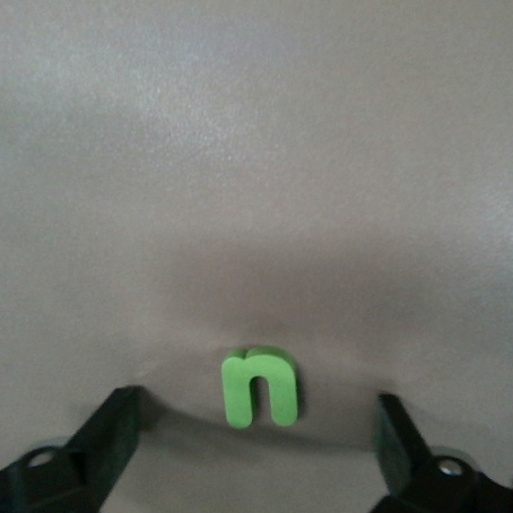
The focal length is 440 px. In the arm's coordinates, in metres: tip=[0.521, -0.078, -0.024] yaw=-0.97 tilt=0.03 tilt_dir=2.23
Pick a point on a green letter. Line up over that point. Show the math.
Green letter: at (269, 363)
Where the gripper would land: (256, 415)
Offset right in the image ≈ 0.008 m
Offset up in the image ≈ 0.029 m
Image right, in the arm's axes = (cos(yaw), sin(yaw)) = (cos(-0.97), sin(-0.97)) = (0.565, -0.825)
Image up, in the arm's axes = (-sin(yaw), cos(yaw)) = (0.825, 0.565)
Move = offset right · image right + offset up · image up = 0.008 · (0.565, -0.825) + 0.029 · (0.825, 0.565) = (0.028, 0.010) m
Target = tip + move = (0.521, -0.078) + (0.028, 0.010) = (0.549, -0.068) m
Length of the move = √(0.028² + 0.010²) = 0.030 m
Already lined up (within 0.02 m)? 0.030 ≥ 0.02, so no
